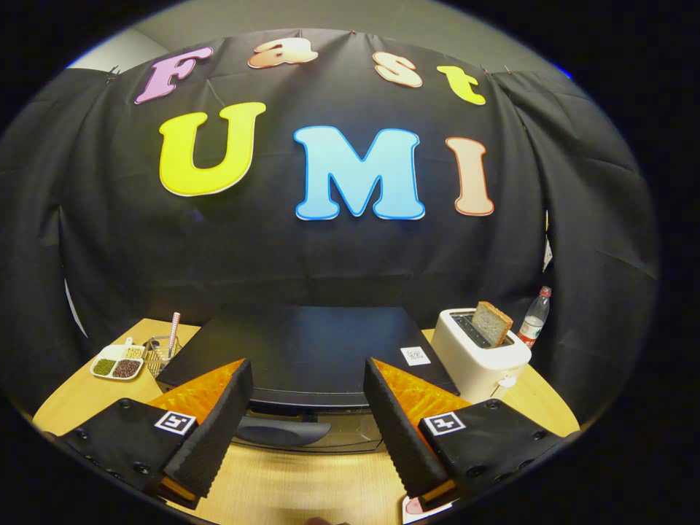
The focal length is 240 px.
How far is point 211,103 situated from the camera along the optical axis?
434mm

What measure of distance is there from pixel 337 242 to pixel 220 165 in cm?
39.2

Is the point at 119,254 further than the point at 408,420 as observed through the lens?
Yes

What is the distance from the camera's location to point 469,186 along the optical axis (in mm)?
665

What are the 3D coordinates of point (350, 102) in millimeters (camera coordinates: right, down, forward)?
(26, -545, 540)

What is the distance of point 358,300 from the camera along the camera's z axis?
663mm

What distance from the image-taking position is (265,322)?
0.34 m

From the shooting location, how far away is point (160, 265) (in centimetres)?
49.4

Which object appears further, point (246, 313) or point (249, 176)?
point (249, 176)

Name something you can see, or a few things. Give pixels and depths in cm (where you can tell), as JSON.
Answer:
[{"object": "striped straw", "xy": [173, 332], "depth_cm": 35.4}, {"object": "toaster oven", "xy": [308, 350], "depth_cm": 27.1}, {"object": "white toaster", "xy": [480, 354], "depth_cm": 29.1}, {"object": "black cloth wall", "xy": [133, 248], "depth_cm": 45.4}, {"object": "clear bottle", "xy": [534, 316]}, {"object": "wooden tabletop", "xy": [294, 488]}]

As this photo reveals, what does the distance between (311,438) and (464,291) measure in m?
0.75

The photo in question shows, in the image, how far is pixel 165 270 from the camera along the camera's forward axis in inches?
19.73

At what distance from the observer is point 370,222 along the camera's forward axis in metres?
0.62

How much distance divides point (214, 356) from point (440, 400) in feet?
0.84

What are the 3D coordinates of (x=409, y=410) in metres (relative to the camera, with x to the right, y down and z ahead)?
(0.029, 0.073, 0.080)

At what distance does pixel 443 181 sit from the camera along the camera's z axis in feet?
2.13

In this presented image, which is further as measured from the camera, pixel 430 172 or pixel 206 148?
pixel 430 172

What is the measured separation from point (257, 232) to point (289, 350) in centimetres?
39.8
